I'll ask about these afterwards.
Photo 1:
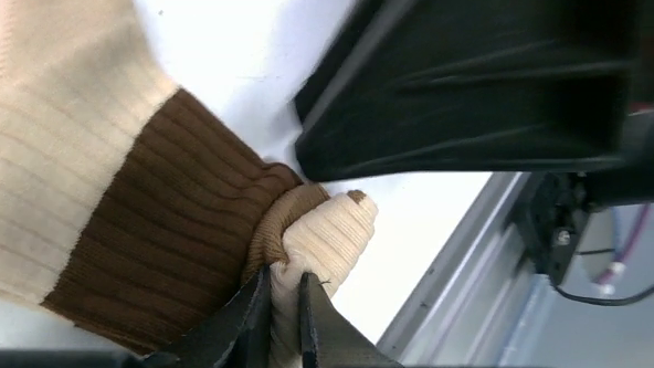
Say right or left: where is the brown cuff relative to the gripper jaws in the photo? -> left
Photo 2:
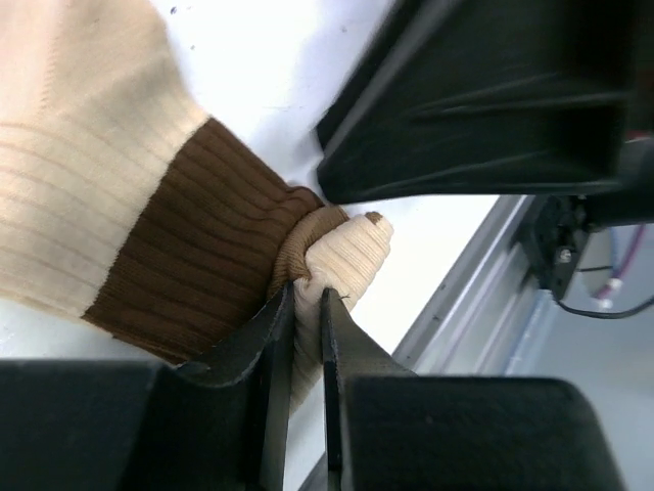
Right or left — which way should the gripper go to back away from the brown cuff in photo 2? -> right
